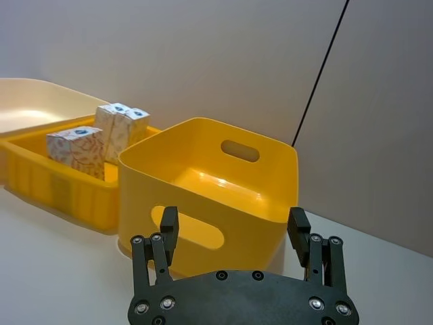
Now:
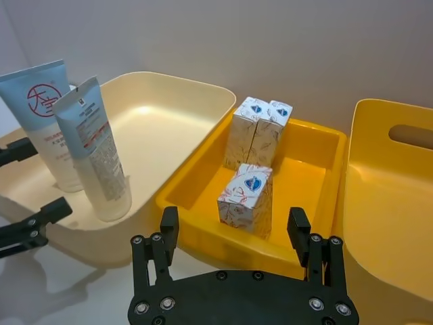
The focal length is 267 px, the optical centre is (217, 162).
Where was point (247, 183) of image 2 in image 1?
[76, 131]
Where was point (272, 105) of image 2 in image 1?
[132, 109]
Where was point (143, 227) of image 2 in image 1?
out of view
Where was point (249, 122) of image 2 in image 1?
[108, 114]
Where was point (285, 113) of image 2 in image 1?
[139, 114]
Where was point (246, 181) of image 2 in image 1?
[76, 130]
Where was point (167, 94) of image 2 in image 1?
[59, 102]
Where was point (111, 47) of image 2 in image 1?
[16, 56]
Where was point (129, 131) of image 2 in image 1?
[11, 123]
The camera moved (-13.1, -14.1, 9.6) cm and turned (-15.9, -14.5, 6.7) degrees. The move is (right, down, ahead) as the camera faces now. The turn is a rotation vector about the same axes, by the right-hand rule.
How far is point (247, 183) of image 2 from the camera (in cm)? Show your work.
Match in image 1: (76, 131)
Lens distortion: small
With the camera's turn undone = (76, 131) rotated by (15.9, 14.5, -6.7) degrees = (141, 71)
Shift in y = 71 − 183 = -112 px
Pixels from centre = 71 − 162 = -91 px
Depth = (focal length × move down − pixels from centre × move ahead) ÷ shift = (267 × (-14.1) − (-91) × 9.6) ÷ (-112) = (-3764.7 − (-873.6)) ÷ (-112) = -2891.1 ÷ (-112) = 25.8 cm
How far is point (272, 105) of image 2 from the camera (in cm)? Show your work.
Match in image 1: (132, 109)
Lens distortion: small
With the camera's turn undone = (132, 109) rotated by (15.9, 14.5, -6.7) degrees = (188, 37)
Shift in x = 188 − 272 = -84 px
Pixels from centre = 188 − 217 = -29 px
Depth = (focal length × move right − pixels from centre × move ahead) ÷ shift = (267 × (-13.1) − (-29) × 9.6) ÷ (-84) = (-3497.7 − (-278.4)) ÷ (-84) = -3219.3 ÷ (-84) = 38.3 cm
